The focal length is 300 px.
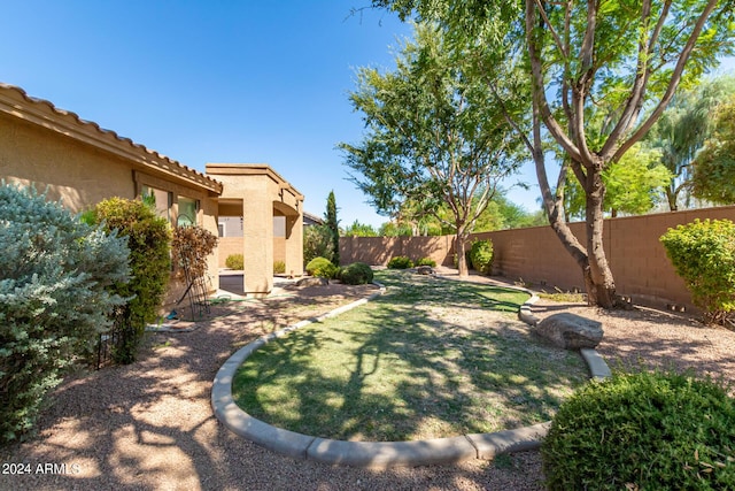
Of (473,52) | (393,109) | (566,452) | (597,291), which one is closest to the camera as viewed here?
(566,452)

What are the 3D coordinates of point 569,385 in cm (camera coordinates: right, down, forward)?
(211, 147, 316)

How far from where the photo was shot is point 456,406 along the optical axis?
2.77 meters

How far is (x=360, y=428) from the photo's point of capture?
95.5 inches

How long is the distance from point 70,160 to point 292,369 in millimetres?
4467

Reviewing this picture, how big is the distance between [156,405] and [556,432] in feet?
10.9

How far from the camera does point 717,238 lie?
15.4 feet

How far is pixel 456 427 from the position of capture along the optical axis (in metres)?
2.44

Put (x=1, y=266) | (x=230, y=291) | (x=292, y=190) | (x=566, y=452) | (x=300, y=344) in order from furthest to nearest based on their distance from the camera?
(x=292, y=190), (x=230, y=291), (x=300, y=344), (x=1, y=266), (x=566, y=452)

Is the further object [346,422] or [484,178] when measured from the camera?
[484,178]

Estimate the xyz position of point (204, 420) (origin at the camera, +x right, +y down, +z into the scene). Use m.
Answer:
(-1.43, 1.53, 2.65)

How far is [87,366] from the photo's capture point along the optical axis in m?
3.23

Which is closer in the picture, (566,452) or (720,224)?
(566,452)

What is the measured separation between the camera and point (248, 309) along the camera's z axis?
691 cm

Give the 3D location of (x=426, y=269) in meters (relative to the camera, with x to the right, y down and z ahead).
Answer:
(3.18, 1.30, 16.20)

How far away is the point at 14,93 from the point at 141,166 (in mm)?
2268

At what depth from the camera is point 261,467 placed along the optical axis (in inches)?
81.6

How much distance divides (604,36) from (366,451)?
324 inches

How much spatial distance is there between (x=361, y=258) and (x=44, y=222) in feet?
63.0

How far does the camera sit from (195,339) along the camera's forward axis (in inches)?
186

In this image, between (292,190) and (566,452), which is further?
(292,190)

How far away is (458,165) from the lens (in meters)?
14.9

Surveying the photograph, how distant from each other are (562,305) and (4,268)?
8447mm
